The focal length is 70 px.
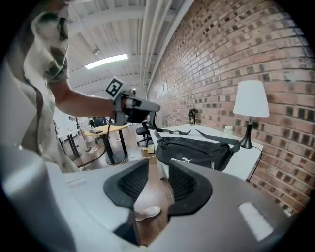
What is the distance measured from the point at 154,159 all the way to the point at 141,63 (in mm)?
3038

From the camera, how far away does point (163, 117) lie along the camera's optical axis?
2.48 meters

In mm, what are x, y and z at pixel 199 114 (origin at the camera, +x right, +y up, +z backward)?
(500, 115, -842)

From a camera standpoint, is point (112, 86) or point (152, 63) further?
point (152, 63)

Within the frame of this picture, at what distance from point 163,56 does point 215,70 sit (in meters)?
1.66

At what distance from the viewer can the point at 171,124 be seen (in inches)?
73.70

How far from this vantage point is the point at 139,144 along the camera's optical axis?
2.20m

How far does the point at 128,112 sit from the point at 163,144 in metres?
0.27

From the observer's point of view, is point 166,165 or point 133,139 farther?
point 133,139

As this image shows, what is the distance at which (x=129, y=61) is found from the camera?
2300 mm

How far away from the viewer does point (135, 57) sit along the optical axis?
6.819 ft

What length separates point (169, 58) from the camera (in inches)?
49.28

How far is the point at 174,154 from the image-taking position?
1.036 feet

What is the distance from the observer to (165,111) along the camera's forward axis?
2.21m

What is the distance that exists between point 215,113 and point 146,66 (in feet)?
9.57

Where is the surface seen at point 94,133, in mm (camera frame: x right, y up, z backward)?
(-1094, -153, -1041)

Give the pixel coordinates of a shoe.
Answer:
[146, 212]
